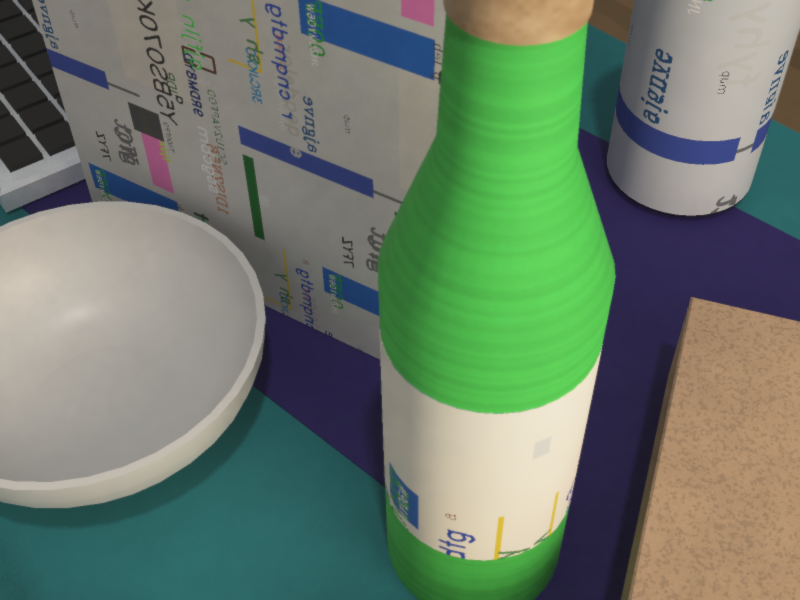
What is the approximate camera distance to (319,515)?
1.259 feet

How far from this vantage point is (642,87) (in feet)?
1.46

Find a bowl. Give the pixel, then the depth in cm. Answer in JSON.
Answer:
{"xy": [118, 349], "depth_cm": 42.9}

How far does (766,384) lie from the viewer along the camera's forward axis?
361mm

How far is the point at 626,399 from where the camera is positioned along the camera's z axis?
416 mm

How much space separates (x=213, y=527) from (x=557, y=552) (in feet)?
0.40

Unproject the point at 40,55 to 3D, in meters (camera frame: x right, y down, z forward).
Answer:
(-0.180, -0.123, 0.541)

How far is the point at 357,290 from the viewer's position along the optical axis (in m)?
0.41

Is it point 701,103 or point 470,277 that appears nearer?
point 470,277

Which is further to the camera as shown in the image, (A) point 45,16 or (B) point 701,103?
(B) point 701,103

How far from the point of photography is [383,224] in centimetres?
37.1

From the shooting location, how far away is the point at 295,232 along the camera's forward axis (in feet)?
1.32

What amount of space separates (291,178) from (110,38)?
0.269ft

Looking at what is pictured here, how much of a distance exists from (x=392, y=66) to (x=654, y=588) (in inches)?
6.71

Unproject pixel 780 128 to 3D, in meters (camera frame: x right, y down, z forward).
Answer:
(0.185, -0.083, 0.525)

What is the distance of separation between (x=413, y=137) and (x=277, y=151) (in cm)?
6.2

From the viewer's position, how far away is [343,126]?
349mm

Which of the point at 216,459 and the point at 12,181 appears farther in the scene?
the point at 12,181
